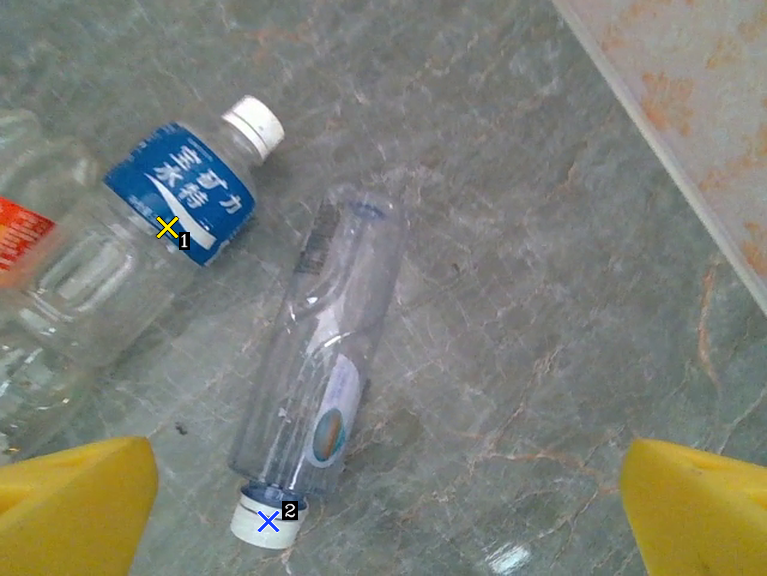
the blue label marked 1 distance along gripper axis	0.15 m
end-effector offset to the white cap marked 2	0.06 m to the left, 0.12 m down, 0.08 m forward
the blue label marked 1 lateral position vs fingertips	0.11 m to the left
